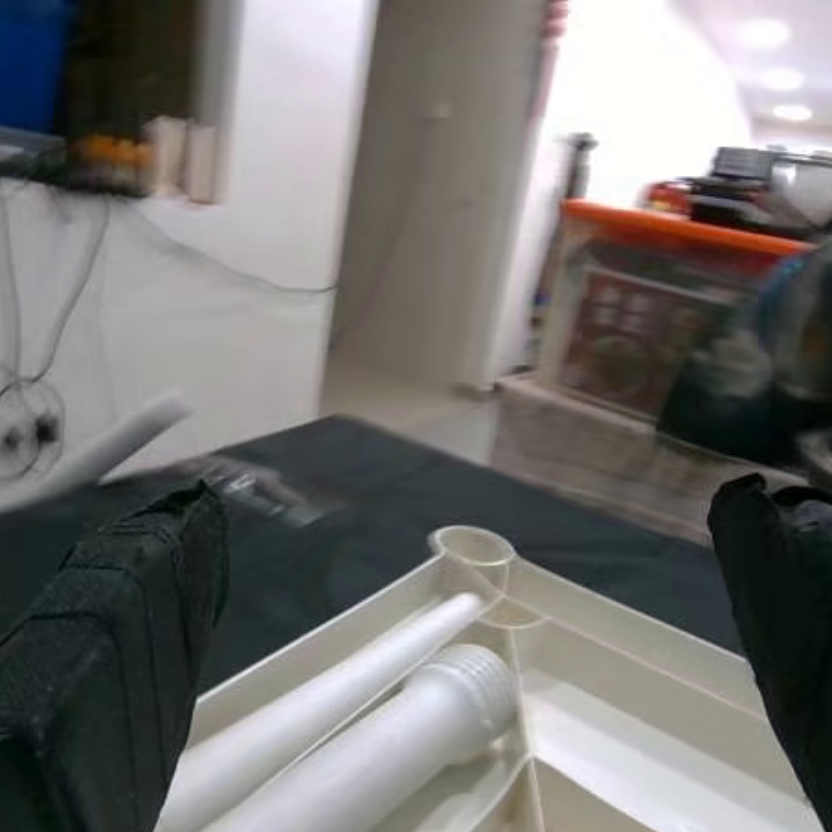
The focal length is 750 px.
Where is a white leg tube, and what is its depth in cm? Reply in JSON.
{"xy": [309, 816], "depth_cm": 24.8}
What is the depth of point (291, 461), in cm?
66.2
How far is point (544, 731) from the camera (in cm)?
35.0
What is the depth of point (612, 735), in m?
0.363
